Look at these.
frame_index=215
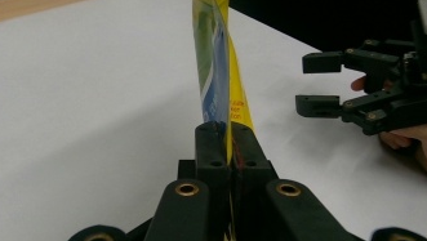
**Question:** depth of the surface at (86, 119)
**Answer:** Somewhere near 24.9 centimetres.

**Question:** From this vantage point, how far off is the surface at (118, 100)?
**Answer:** Approximately 27.5 centimetres.

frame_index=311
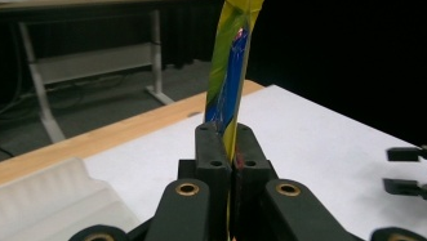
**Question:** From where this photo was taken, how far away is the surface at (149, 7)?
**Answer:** The surface at (149, 7) sits about 132.5 centimetres away.

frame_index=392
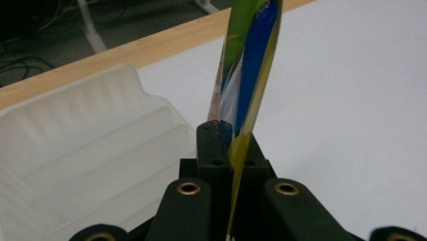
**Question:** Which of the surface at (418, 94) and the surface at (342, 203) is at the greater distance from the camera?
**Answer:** The surface at (418, 94) is deeper.

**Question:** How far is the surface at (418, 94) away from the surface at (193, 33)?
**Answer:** About 32.3 centimetres apart.

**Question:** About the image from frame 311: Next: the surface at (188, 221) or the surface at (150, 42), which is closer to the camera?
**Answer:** That would be the surface at (188, 221).

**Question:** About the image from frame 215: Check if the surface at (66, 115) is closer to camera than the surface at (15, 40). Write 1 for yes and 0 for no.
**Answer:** 1

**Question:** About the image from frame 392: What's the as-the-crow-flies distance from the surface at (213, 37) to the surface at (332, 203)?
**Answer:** Approximately 30.5 centimetres.

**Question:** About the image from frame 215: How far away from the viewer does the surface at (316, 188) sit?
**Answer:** About 25.7 centimetres from the camera.

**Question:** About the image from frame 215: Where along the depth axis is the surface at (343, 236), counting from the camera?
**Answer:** The depth is 5.7 centimetres.

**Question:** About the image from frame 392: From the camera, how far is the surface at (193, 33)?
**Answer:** Around 46.7 centimetres.

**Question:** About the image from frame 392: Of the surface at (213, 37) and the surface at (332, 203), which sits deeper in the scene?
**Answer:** The more distant is the surface at (213, 37).

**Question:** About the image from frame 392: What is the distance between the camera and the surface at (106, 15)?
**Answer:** That's 172.9 centimetres.

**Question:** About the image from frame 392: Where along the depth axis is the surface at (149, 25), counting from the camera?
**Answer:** Its depth is about 167.2 centimetres.

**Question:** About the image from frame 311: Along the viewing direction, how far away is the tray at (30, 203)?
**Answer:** Depth: 28.7 centimetres.

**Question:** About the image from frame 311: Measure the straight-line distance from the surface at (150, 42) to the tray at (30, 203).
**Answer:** roughly 165.5 centimetres

